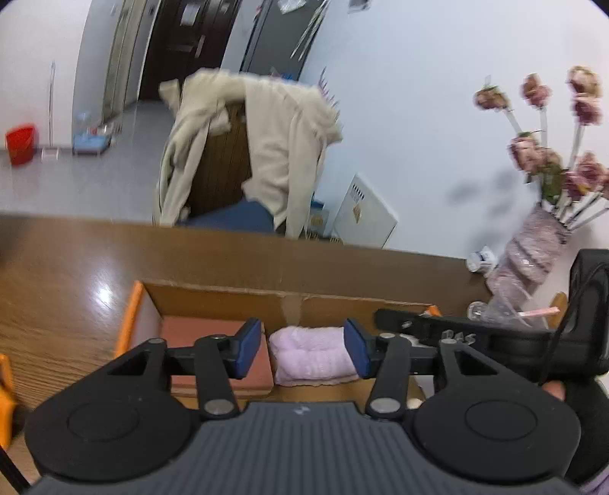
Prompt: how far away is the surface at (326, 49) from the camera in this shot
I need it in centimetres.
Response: 183 centimetres.

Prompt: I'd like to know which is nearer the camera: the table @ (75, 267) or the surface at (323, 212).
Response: The table @ (75, 267).

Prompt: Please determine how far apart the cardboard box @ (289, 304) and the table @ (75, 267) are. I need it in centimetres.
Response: 27 centimetres.

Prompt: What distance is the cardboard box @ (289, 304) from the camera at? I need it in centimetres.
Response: 27 centimetres.

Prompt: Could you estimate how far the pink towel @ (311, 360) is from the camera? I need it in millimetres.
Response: 254 millimetres.

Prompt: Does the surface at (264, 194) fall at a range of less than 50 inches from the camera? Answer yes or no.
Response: Yes.

